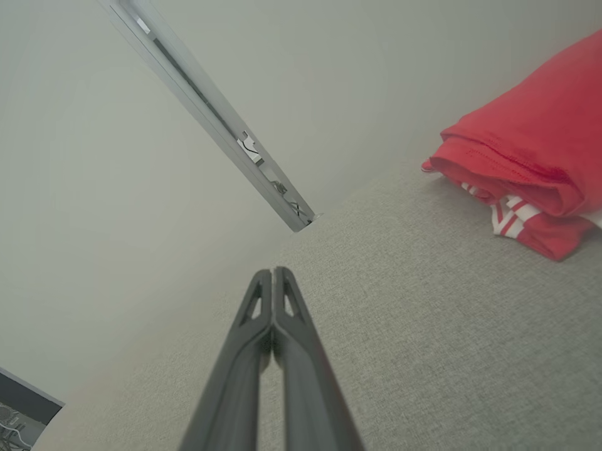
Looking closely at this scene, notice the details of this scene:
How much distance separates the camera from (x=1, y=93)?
57.2 cm

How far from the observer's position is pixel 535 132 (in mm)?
233

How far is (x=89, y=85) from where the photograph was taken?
1.975 ft

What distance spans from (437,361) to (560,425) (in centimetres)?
6.3

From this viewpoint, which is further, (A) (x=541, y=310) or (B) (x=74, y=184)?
(B) (x=74, y=184)

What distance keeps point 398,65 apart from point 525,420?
2.180ft

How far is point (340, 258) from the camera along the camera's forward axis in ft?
1.086

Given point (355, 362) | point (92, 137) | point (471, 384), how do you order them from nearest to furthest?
point (471, 384) < point (355, 362) < point (92, 137)

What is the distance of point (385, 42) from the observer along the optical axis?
0.643 meters

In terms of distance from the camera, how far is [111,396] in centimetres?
44.5

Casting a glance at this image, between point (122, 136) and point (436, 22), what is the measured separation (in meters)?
0.670

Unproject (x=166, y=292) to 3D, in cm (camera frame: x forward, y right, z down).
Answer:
(79.3, -36.4, 18.0)

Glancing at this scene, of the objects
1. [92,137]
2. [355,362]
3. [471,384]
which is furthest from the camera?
[92,137]

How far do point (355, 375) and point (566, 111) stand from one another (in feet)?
0.779

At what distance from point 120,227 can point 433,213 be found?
69.9 centimetres

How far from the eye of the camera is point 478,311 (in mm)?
203

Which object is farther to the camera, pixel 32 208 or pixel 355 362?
pixel 32 208

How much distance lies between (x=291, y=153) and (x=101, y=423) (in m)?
0.609

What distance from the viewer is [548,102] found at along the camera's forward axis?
246 mm

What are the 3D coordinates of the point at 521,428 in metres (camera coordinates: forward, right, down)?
(0.146, 0.105, 0.097)

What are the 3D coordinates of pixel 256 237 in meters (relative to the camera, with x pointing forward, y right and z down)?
(0.772, -0.114, 0.031)

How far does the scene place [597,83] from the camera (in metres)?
0.236
